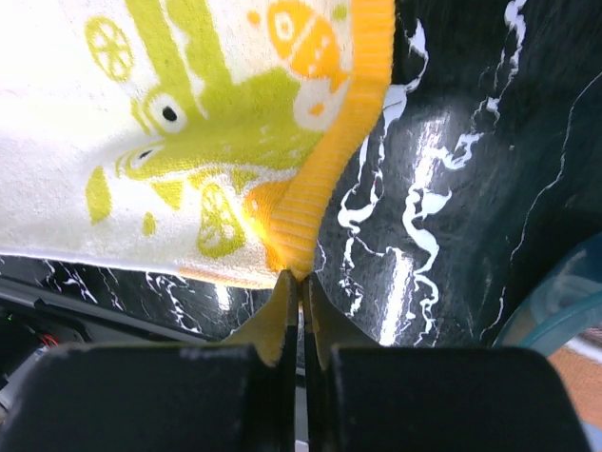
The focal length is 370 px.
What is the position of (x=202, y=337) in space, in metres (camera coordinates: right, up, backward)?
(-0.101, -0.114, -0.381)

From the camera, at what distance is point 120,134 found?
24.7 centimetres

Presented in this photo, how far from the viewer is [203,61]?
201 mm

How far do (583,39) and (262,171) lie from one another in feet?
0.481

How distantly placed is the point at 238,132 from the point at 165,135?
0.056 meters

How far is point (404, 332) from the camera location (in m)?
0.281

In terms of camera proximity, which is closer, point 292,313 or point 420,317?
point 292,313

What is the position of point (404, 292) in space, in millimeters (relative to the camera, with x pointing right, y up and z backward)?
(72, -46, -257)

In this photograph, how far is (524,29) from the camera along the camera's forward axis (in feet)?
0.495

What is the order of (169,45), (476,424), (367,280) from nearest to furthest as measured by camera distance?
(476,424)
(169,45)
(367,280)

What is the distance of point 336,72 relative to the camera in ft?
0.597

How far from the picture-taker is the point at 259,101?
203 millimetres

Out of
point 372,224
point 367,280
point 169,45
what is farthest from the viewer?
point 367,280

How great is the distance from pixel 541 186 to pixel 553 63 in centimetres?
6.0

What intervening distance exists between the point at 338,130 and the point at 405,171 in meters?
0.050

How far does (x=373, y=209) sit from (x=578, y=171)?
104mm

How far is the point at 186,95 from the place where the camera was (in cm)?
21.6

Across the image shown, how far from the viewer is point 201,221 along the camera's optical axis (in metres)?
0.209

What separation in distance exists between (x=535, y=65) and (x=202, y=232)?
0.178 metres

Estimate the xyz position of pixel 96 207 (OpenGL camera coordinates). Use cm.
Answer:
(-13.6, 1.2, -24.8)

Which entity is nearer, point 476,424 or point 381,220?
point 476,424

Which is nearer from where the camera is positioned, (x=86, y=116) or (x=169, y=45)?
(x=169, y=45)

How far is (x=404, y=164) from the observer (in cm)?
20.2
